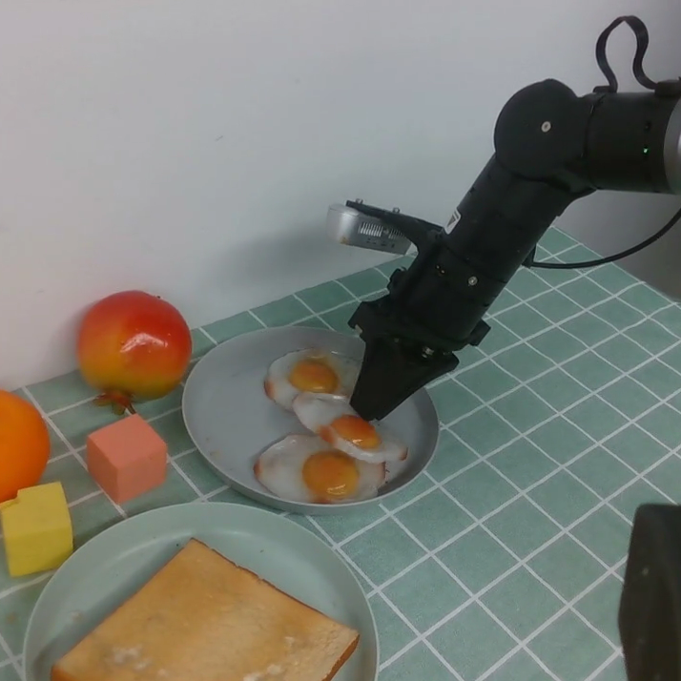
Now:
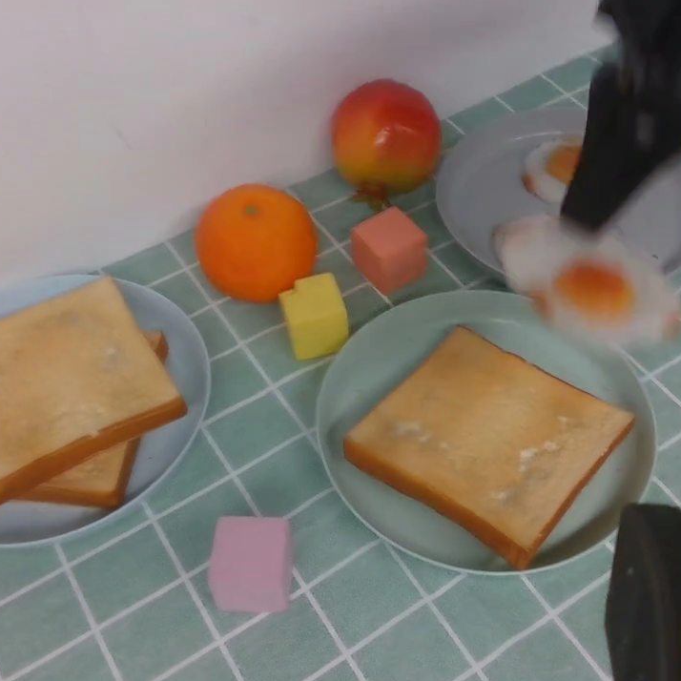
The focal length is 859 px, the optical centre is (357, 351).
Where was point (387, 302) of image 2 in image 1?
[120, 512]
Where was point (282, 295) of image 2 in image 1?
[2, 504]
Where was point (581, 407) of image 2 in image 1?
[308, 626]
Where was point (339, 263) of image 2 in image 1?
[71, 469]
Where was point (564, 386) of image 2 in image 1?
[292, 603]
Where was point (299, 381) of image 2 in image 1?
[10, 601]
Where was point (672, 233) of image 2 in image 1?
[403, 448]
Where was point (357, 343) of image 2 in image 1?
[80, 559]
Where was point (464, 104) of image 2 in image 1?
[218, 316]
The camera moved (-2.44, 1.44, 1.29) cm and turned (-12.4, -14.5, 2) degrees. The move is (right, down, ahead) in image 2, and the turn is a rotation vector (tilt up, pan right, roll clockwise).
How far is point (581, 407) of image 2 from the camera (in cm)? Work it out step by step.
Same point in image 1: (308, 626)
Lens distortion: small
Corrected for the turn = (308, 626) rotated by (12.4, 14.5, -2) degrees = (532, 431)
Shift in x = 532 - 581 = -49 px
Pixels from centre = 532 - 357 = 175 px
Depth = (focal length * move right - pixels from centre * move ahead) / shift = (859 * (-2.44) - 175 * 1.29) / (-49) = (-2095.96 - 225.75) / (-49) = -2321.71 / (-49) = 47.4 cm
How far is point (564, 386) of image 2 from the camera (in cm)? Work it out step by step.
Same point in image 1: (292, 603)
Lens distortion: small
Corrected for the turn = (292, 603) rotated by (12.4, 14.5, -2) degrees = (516, 410)
Shift in x = 516 - 564 = -48 px
Pixels from centre = 516 - 357 = 159 px
Depth = (focal length * move right - pixels from centre * move ahead) / shift = (859 * (-2.44) - 159 * 1.29) / (-48) = (-2095.96 - 205.11) / (-48) = -2301.07 / (-48) = 47.9 cm
